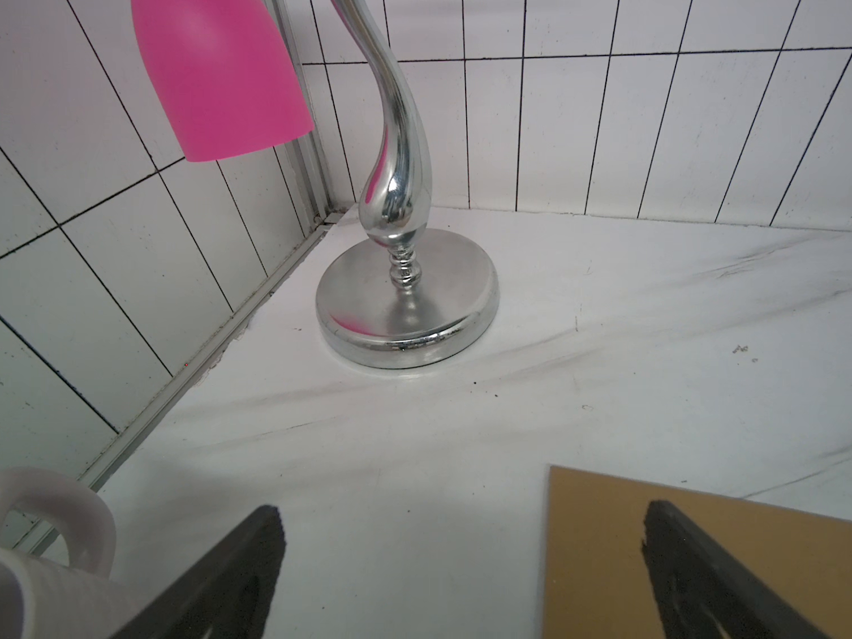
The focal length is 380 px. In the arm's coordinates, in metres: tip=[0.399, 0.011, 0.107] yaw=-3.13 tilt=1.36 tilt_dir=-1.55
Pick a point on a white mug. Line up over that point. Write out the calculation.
White mug: at (53, 594)
Where the gripper would land: (460, 631)
Gap right in the image ~ -0.121 m
Gap up in the image ~ -0.005 m, after correcting for the viewing angle (in raw pixels, the point is above the landing spot)
Image right, in the arm's axes = (cos(yaw), sin(yaw)) = (cos(-3.13), sin(-3.13)) = (-1.000, -0.012)
Image up, in the arm's axes = (-sin(yaw), cos(yaw)) = (0.012, -1.000)
Move = gap right * image right + gap up * image up = -0.121 * (-1.000, -0.012) + (-0.005) * (0.012, -1.000) = (0.121, 0.006) m
New position = tip + move = (0.399, 0.011) + (0.121, 0.006) = (0.520, 0.017) m
Length of the move = sqrt(0.121**2 + 0.006**2) = 0.121 m
Lined up before the move (within 0.02 m)? 0.121 >= 0.02, so no
